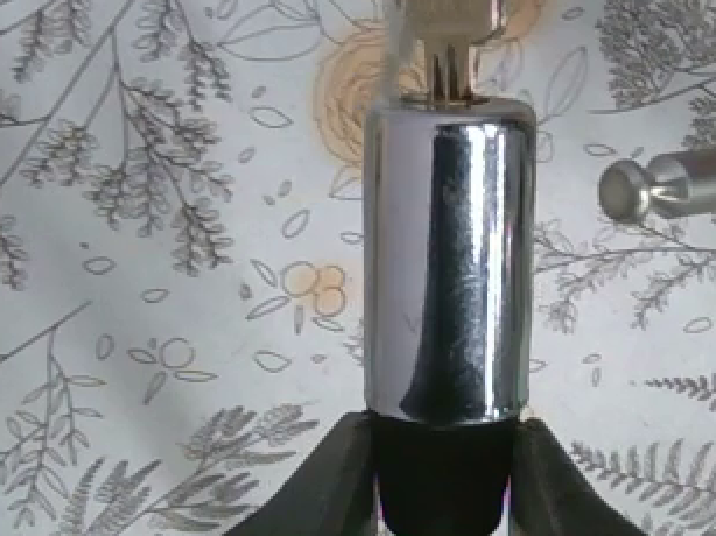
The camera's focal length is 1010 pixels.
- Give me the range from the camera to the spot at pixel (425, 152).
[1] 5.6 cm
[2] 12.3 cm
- 2
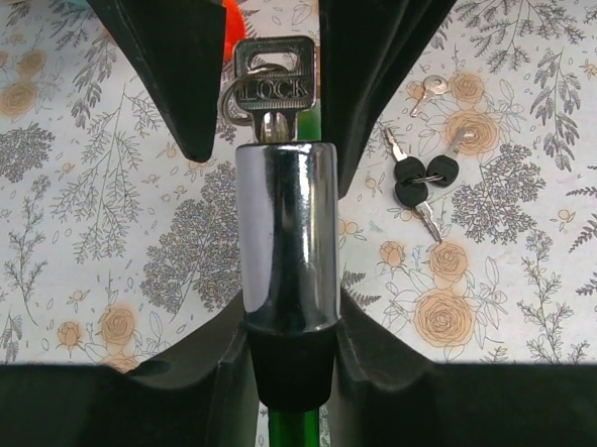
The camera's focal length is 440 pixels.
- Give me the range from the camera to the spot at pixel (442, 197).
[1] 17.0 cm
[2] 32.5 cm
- 2
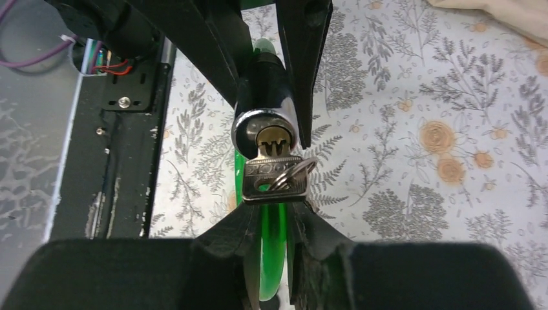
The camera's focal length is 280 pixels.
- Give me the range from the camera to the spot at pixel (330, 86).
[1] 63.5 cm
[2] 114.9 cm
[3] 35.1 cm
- 3
